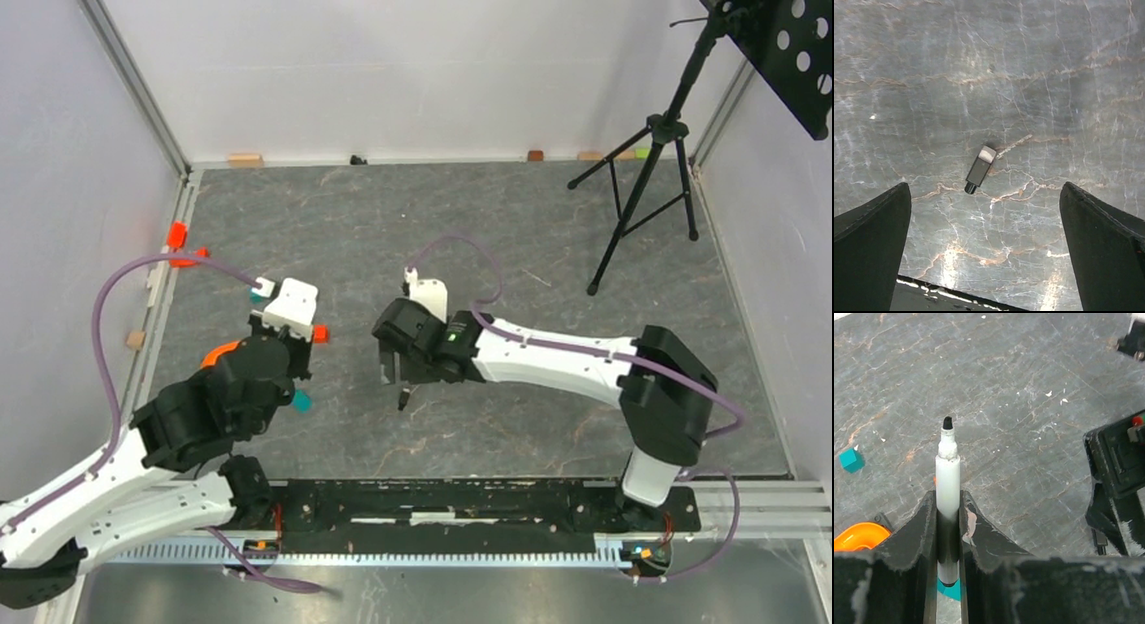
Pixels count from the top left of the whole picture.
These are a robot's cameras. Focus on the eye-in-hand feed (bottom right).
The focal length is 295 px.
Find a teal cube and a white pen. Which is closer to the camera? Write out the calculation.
Teal cube: pixel (851, 461), depth ≈ 44.1 cm
White pen: pixel (948, 475), depth ≈ 11.3 cm
Compare the depths: 11.3 < 44.1
Closer to the camera: white pen
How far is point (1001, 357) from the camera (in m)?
0.486
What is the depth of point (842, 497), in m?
0.449
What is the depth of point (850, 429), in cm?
49.5
